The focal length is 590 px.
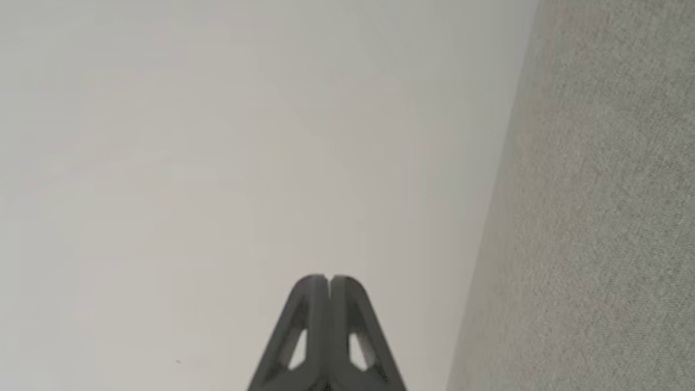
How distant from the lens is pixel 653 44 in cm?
21.3

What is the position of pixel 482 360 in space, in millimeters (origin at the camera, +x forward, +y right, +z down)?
(404, 92, 113)

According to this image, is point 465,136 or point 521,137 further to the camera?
point 465,136

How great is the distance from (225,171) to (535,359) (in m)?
0.38

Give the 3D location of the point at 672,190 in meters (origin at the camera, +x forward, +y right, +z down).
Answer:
(0.201, 0.111, -0.002)

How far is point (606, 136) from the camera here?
0.805 ft

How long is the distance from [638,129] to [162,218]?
501mm

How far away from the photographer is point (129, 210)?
61.4cm

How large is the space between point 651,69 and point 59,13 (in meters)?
0.52

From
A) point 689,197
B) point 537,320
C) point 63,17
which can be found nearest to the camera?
point 689,197

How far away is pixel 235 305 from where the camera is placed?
664mm

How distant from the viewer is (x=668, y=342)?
0.20m

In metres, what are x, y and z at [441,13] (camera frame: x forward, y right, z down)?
(0.588, 0.095, -0.183)

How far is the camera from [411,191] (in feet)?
2.10

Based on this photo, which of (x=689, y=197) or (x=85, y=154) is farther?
(x=85, y=154)

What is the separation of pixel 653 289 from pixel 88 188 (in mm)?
566

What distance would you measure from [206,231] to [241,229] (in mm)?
37

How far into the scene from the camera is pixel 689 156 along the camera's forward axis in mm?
193

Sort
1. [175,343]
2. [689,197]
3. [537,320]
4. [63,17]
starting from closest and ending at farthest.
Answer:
1. [689,197]
2. [537,320]
3. [63,17]
4. [175,343]

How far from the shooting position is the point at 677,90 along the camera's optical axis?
0.20 meters

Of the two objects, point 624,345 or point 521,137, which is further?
point 521,137

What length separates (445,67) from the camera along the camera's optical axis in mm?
611

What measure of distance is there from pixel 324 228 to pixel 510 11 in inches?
11.81
